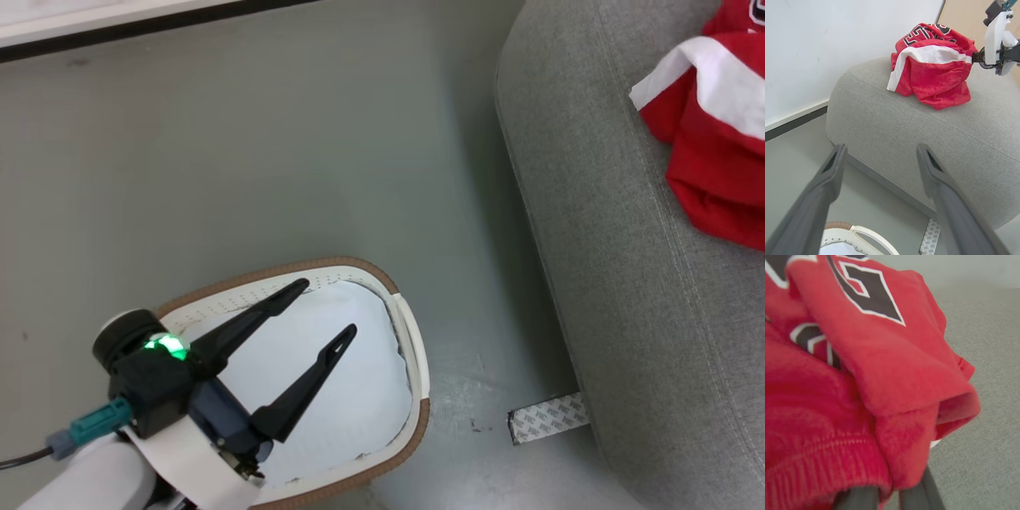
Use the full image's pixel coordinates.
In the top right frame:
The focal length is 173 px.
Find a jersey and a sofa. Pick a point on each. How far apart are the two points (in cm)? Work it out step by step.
Jersey: at (934, 73), depth ≈ 35.4 cm
Sofa: at (934, 131), depth ≈ 37.6 cm
Offset across the image ≈ 11.9 cm
Depth offset = 37.6 − 35.4 = 2.2 cm
Straight-line distance = √(offset across the image² + depth offset²) = √(11.9² + 2.2²) = 12.1 cm
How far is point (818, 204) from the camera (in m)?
0.071
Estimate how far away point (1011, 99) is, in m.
0.466
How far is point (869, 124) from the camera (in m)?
0.432
